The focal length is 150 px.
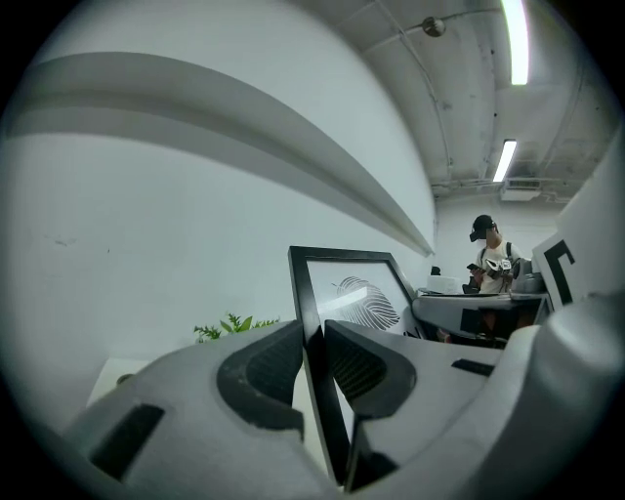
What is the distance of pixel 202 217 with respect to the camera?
0.332m

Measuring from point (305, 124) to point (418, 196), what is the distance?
5.412 ft

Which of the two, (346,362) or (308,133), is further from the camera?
(308,133)

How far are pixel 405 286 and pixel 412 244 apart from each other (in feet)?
6.950

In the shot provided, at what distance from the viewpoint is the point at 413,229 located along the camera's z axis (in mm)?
1359

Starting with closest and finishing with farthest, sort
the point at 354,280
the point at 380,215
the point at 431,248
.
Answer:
the point at 354,280 < the point at 380,215 < the point at 431,248

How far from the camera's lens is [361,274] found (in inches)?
6.01

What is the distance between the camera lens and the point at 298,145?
1.533 ft

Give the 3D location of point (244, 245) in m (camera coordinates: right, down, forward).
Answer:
(-0.202, -0.010, 0.416)

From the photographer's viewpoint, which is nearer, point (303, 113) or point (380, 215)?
point (303, 113)

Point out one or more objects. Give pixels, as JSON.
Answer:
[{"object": "person", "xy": [486, 254]}]

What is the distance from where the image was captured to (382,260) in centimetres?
17.6

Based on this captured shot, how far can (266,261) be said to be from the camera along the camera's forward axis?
465 mm

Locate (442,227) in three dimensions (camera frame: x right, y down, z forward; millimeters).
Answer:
(3702, -630, 3373)

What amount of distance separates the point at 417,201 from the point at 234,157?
1.707 m

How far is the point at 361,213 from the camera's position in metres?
0.848

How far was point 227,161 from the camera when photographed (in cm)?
35.8

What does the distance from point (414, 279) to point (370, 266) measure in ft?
8.271
